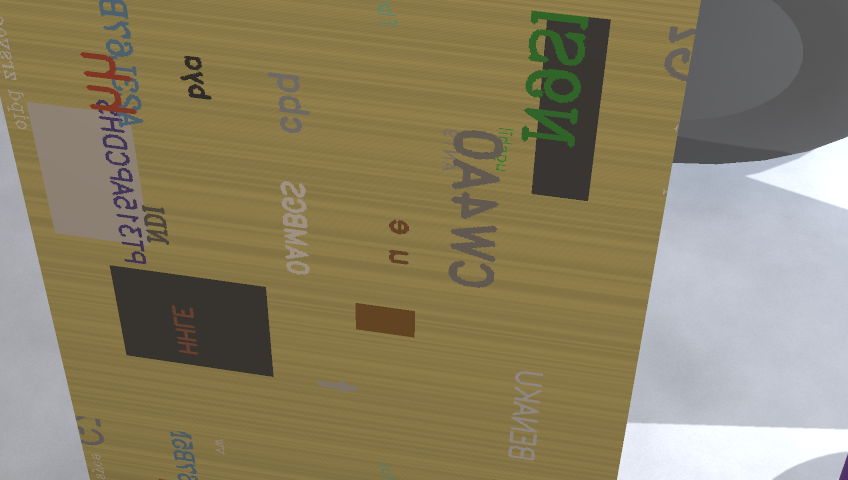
Operator: Could you work out the distance between point (685, 262) and point (186, 458)? Measure in centimetres. Number only.
Robot: 25.4
Operator: In terms of depth, which comes first from the camera: point (809, 166) or point (207, 449)?
Robot: point (207, 449)
Operator: I need the depth offset of point (685, 262) relative to point (183, 302), please. Measure in centimetres. Number only.
Robot: 19.5
Operator: Work out which of point (186, 458) and point (538, 30) is closer to the camera.
Robot: point (538, 30)
Operator: So how far away from us is point (286, 385) in this picture? Measure in centimetres. Number only.
Robot: 44.6
Operator: How far is point (207, 449) away from point (538, 30)? Measure in centimetres. Number only.
Robot: 21.0
Operator: Give an estimate of the distance between point (183, 302) and point (286, 385). Measure in centimetres. Number only.
Robot: 4.4
